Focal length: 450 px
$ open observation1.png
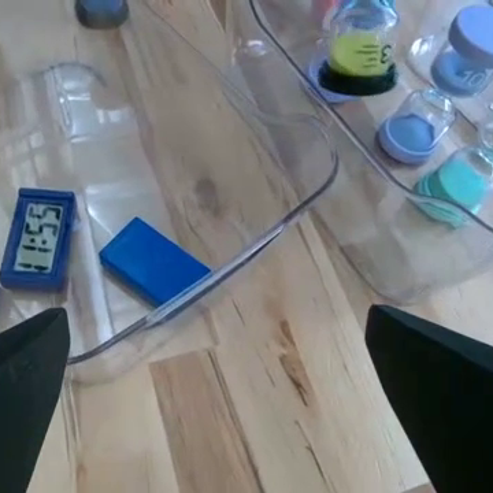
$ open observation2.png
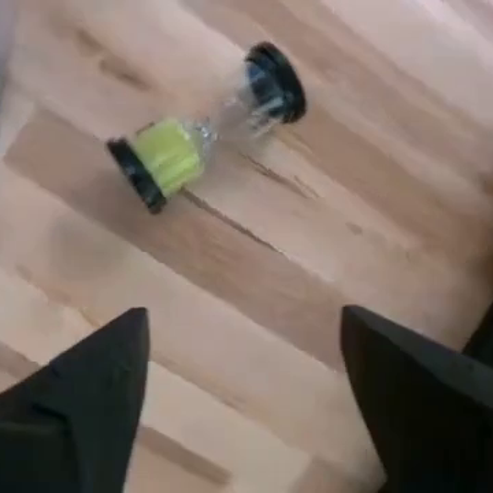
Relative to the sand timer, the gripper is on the right.
